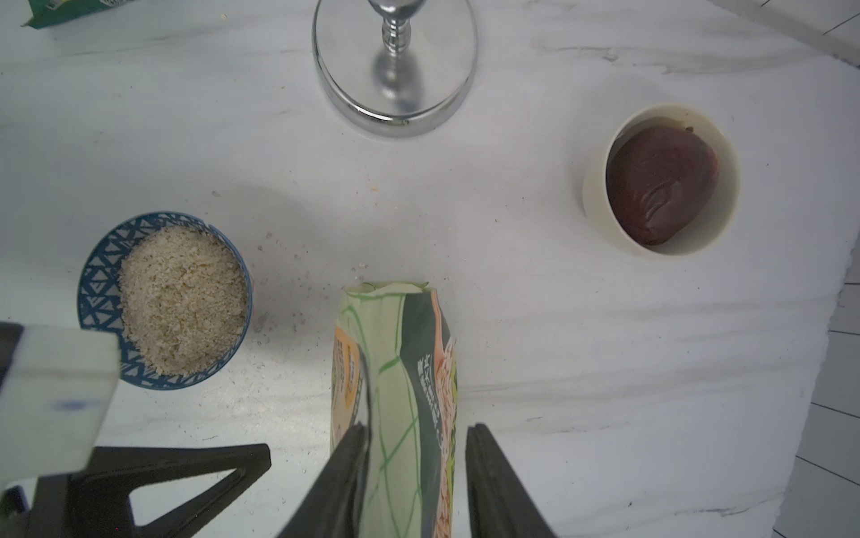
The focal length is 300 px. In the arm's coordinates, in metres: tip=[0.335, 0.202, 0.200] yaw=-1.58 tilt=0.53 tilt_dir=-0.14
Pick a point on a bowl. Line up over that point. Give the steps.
Bowl: pixel (100, 310)
Where the gripper would land: (420, 441)
Error right in the image ~ -0.217 m
Error up in the image ~ 0.028 m
Image right, in the arm's axes = (cos(yaw), sin(yaw)) = (cos(-1.58), sin(-1.58)) = (-0.009, -1.000)
Image up, in the arm's axes = (-sin(yaw), cos(yaw)) = (1.000, -0.009)
Move = error right * image right + error up * image up = -0.217 * (-0.009, -1.000) + 0.028 * (1.000, -0.009) = (0.030, 0.217) m
New position = tip + move = (0.335, 0.202) + (0.030, 0.217) = (0.365, 0.419) m
Length of the move = sqrt(0.030**2 + 0.217**2) = 0.219 m
Lined up to begin with (within 0.02 m)? 0.219 >= 0.02, so no
